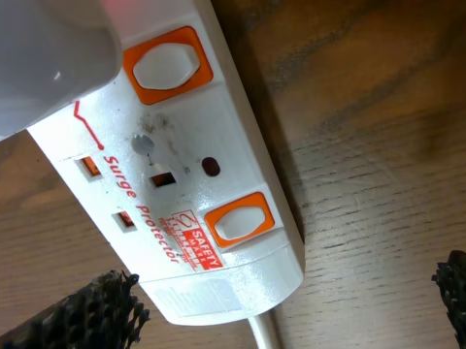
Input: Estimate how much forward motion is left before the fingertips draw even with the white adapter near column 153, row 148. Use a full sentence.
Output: Along the tool axis, the white adapter near column 153, row 148 sits beyond the tool tip by 1.8 cm.
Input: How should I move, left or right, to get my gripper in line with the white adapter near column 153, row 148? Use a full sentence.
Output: Aligning the TCP with the white adapter near column 153, row 148 requires a shift to the left.
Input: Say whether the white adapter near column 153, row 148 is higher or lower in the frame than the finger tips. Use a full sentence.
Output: In the frame, the white adapter near column 153, row 148 appears higher than the finger tips.
